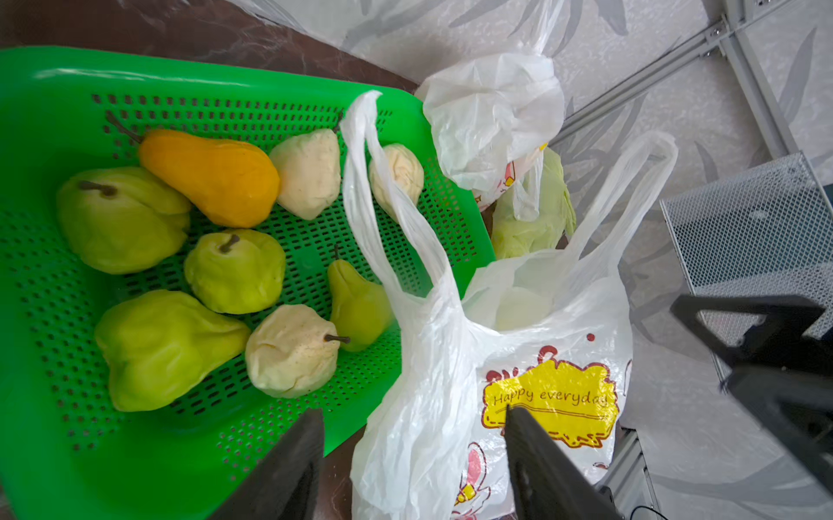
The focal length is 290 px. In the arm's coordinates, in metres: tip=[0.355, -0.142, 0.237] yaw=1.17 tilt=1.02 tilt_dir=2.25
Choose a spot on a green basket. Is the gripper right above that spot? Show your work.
Green basket: at (91, 461)
Going straight down, the gripper lands at: (263, 399)
Error right in the picture ≈ -0.090 m
Error up in the picture ≈ -0.022 m
Picture right, in the arm's axes = (cos(yaw), sin(yaw)) = (cos(1.17), sin(1.17)) = (0.390, 0.921)
Picture up, in the arm's axes = (-sin(yaw), cos(yaw)) = (-0.921, 0.390)
Move = error right * picture right + error up * picture up = -0.090 * (0.390, 0.921) + (-0.022) * (-0.921, 0.390) = (-0.015, -0.091) m
New position = tip + move = (0.355, -0.142) + (-0.015, -0.091) = (0.340, -0.233) m
Distance to move = sqrt((-0.015)^2 + (-0.091)^2) = 0.092 m
Lined up (within 0.02 m)? 0.092 >= 0.02, so no
